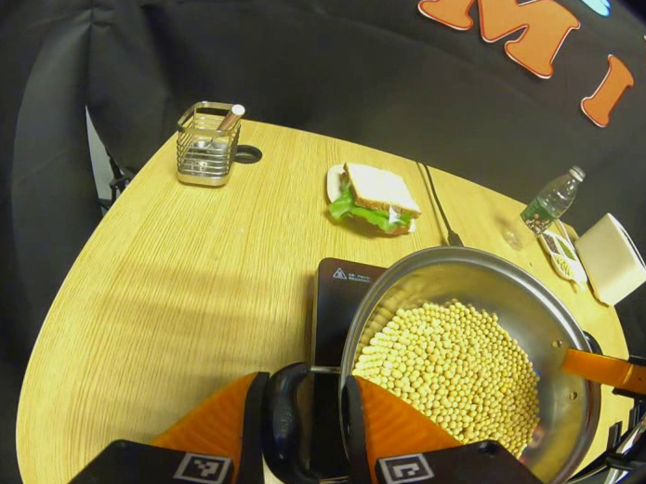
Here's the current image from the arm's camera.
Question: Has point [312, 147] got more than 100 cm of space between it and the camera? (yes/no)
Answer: no

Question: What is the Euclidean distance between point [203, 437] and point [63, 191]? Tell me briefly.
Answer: Estimated: 61.6 cm.

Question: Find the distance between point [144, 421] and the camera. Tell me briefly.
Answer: It's about 15.5 cm away.

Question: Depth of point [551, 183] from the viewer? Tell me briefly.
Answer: 41.6 cm, roughly.

